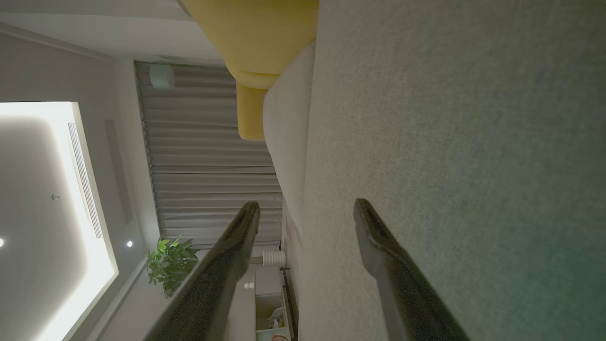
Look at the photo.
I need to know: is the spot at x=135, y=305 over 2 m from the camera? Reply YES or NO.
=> YES
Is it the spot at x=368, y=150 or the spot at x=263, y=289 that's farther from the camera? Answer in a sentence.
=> My answer is the spot at x=263, y=289.
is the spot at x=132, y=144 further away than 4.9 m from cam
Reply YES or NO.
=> NO
